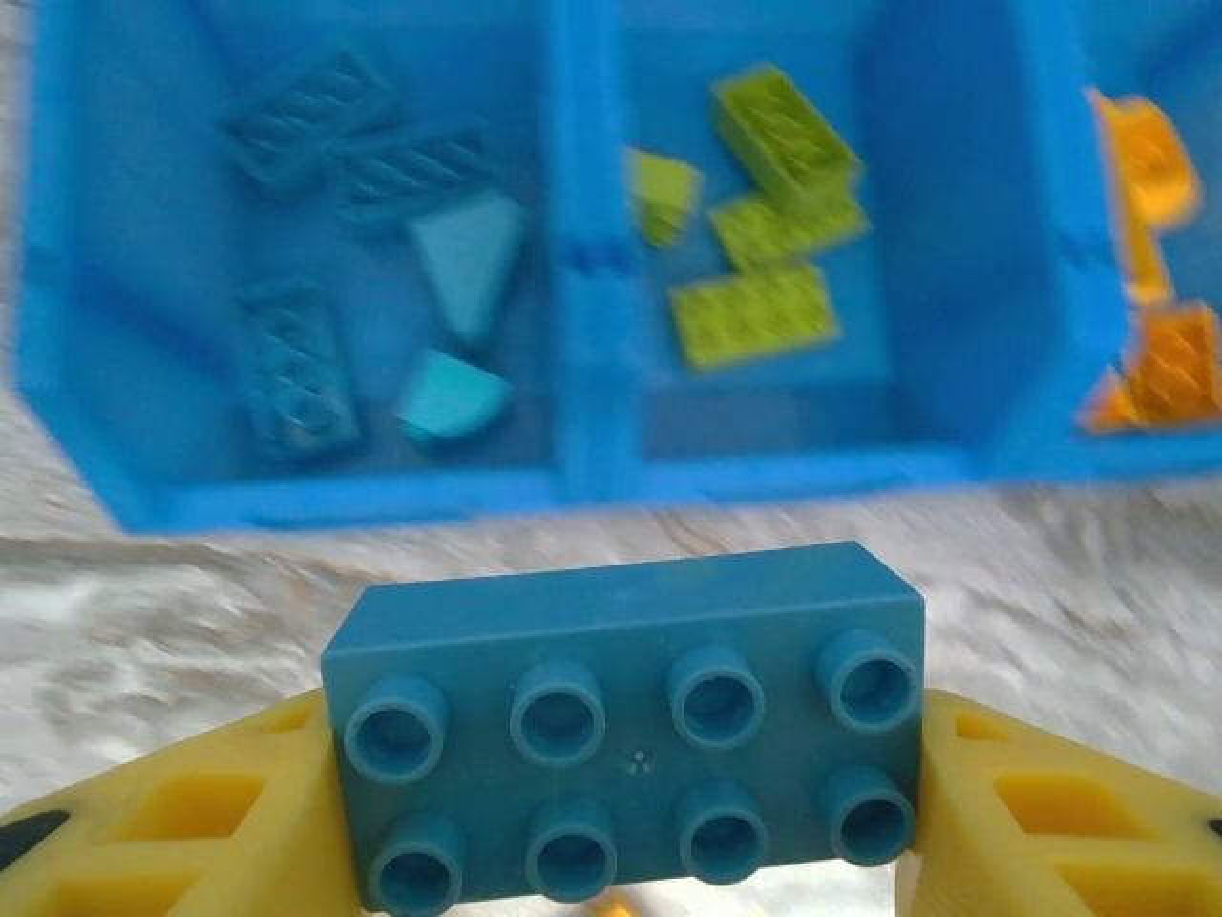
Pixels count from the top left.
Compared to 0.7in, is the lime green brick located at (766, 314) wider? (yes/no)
Yes

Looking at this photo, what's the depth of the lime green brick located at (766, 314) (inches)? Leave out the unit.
12.2

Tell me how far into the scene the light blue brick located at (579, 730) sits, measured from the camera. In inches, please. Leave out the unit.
3.2

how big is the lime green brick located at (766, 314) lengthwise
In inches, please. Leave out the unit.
2.6

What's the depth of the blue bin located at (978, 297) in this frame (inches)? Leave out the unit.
10.1

